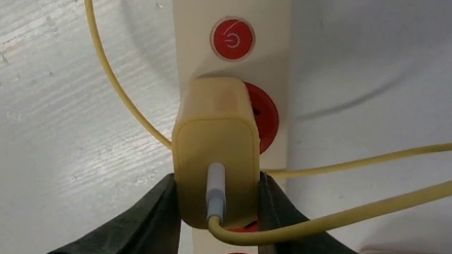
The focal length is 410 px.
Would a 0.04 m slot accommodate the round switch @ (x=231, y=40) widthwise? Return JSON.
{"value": true}
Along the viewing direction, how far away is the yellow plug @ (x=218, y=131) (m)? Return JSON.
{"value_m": 0.128}
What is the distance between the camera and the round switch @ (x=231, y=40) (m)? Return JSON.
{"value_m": 0.156}
